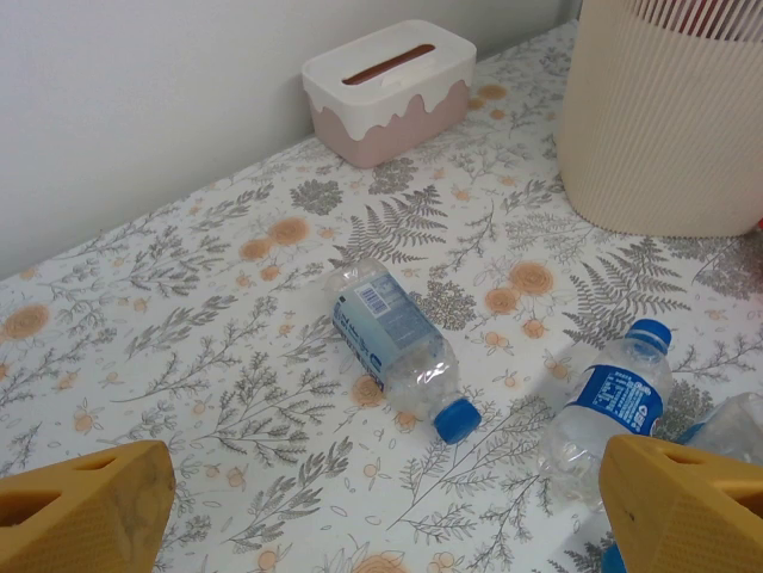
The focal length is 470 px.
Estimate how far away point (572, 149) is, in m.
0.481
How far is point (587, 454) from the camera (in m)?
0.304
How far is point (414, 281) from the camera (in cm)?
45.2
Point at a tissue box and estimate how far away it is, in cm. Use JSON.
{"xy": [388, 90], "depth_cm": 50.3}
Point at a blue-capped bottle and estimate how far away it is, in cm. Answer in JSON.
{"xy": [626, 387], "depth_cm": 31.6}
